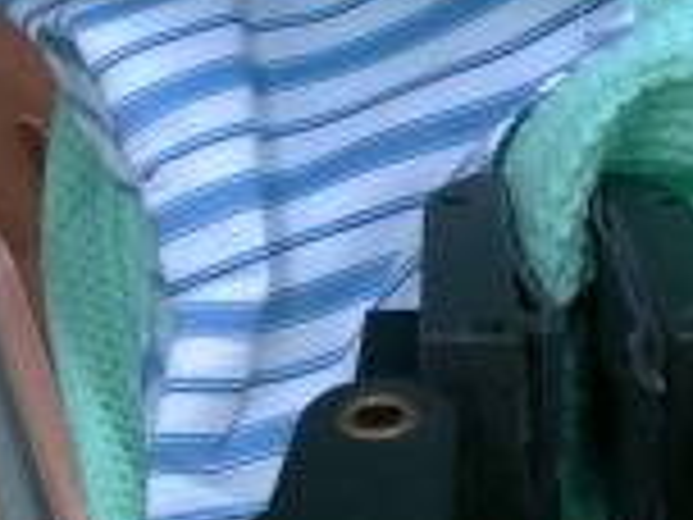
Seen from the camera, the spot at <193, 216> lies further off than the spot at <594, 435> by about 1.1 inches.
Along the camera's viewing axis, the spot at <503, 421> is 2.9 inches out.
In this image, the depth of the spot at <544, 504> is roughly 3.3 inches.
